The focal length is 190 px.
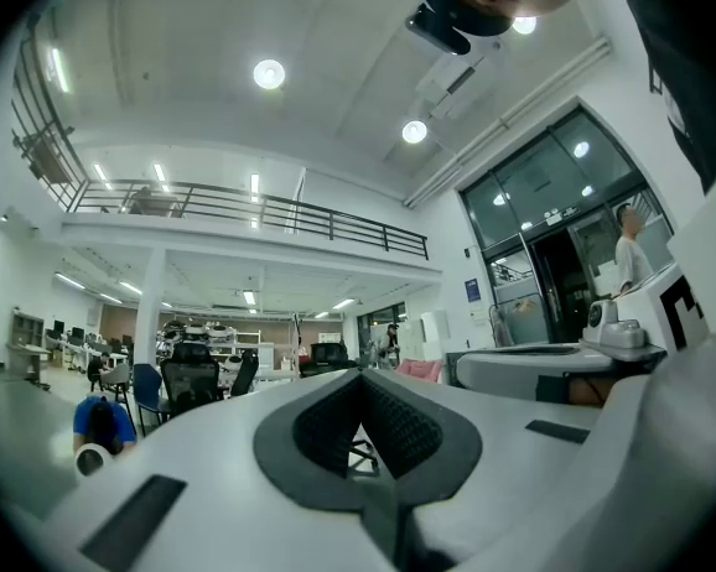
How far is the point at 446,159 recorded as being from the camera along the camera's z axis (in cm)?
424.7

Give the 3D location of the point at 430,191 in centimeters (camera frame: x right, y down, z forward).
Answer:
(201.6, -263.1, 463.4)

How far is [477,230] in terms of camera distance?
4.07m

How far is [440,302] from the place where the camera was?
453.4cm

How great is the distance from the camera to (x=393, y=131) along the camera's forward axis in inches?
159.16

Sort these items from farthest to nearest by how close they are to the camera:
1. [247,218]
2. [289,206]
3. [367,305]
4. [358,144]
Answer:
[367,305]
[358,144]
[289,206]
[247,218]

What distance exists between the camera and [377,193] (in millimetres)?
4878

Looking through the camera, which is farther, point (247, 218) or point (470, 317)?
point (470, 317)

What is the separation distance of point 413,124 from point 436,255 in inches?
126.73

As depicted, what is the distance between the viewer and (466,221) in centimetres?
399.9

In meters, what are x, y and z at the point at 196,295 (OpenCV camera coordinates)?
(-4.813, 0.321, 4.574)

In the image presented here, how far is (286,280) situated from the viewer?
13.667ft

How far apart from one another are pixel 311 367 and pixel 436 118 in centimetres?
523.1

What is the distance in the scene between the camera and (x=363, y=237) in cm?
409.6

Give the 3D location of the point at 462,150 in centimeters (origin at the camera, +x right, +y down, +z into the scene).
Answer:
(249.6, -321.9, 346.9)

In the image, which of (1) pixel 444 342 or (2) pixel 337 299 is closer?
(1) pixel 444 342

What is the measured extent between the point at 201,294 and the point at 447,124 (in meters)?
8.16

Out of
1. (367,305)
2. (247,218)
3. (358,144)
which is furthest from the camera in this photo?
(367,305)

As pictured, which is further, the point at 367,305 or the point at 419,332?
the point at 367,305

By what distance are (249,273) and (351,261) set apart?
2199 millimetres

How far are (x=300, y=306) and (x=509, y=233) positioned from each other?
643.0 centimetres

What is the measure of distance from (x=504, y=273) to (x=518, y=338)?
140.9cm

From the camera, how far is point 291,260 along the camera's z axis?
2.90m
